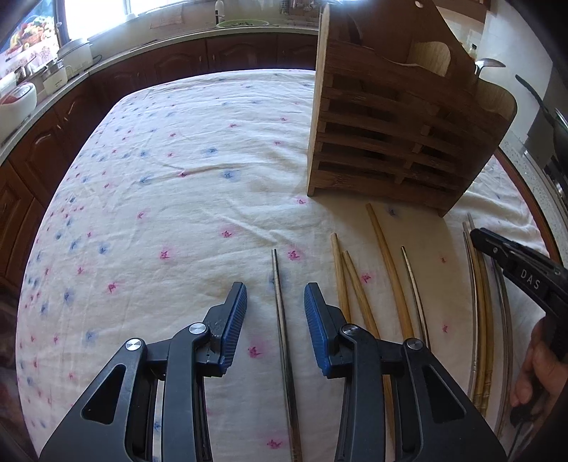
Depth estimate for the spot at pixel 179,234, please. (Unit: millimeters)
Approx. 145 millimeters.
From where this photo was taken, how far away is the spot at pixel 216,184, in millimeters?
Approx. 171 millimeters.
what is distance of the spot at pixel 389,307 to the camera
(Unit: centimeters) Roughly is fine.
Approx. 12 centimeters.
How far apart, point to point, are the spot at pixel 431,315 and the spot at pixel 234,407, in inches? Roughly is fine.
Approx. 5 inches.
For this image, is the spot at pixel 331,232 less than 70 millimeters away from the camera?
No.
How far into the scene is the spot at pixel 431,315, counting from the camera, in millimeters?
Approx. 116 millimeters.
